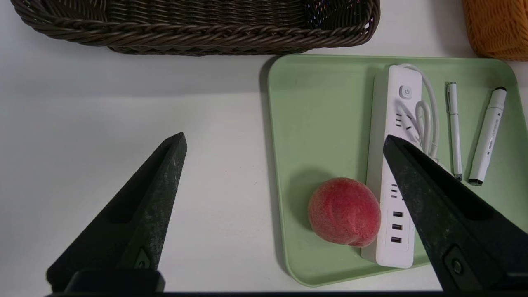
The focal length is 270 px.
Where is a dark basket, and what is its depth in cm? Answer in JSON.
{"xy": [198, 28], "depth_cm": 21.0}
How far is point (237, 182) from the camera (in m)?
0.298
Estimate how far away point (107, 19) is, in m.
0.280
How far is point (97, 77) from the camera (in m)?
0.283
